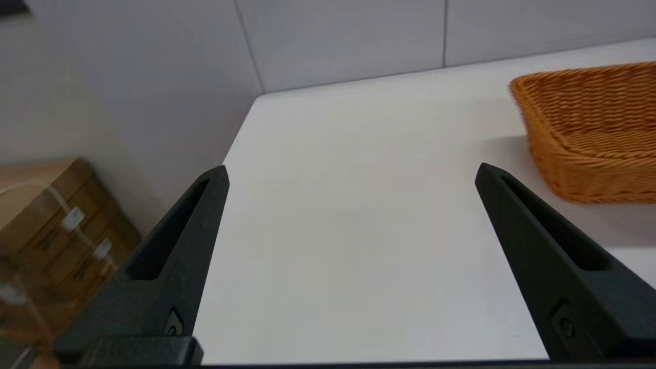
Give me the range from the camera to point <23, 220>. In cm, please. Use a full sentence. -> Point <23, 220> sits 70.3 cm from the camera.
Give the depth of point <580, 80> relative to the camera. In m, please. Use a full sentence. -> Point <580, 80> sits 0.416 m from the camera.
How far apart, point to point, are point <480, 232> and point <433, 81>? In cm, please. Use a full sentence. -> The straight-line distance between point <480, 232> and point <433, 81> is 39.6 cm.
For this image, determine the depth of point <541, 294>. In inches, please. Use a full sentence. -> The distance between the lens and point <541, 294> is 3.4 in.
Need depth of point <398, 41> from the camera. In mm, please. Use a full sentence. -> Point <398, 41> sits 657 mm from the camera.
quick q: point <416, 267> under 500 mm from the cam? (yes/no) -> yes
